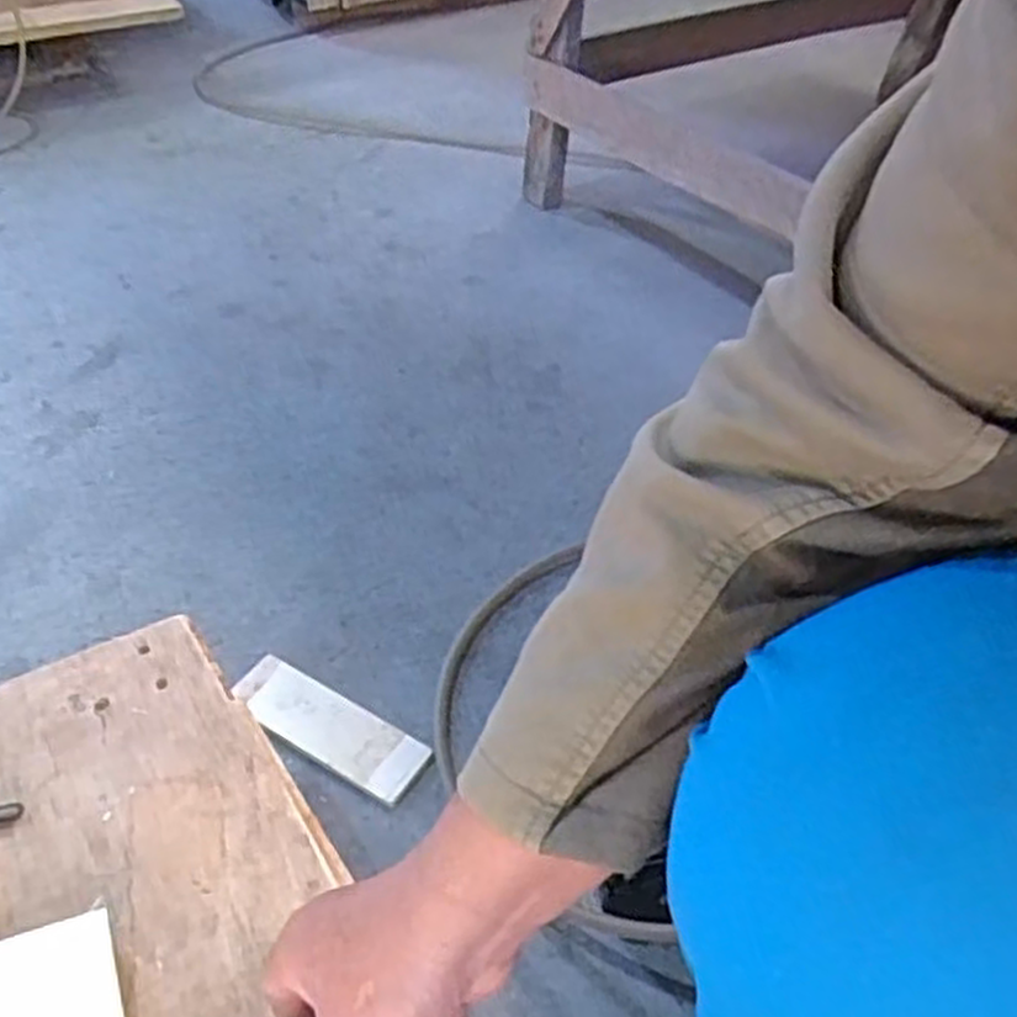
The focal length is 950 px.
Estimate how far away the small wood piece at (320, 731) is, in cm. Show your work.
Opposite edges: (244, 676), (415, 781)
Actual size ≈ 17.2 cm
Apparent size = √((415 - 244)² + (781 - 676)²) = 201 px
Depth = focal length × actual size / apparent size = 950 × 17.2 / 201 = 81.3 cm
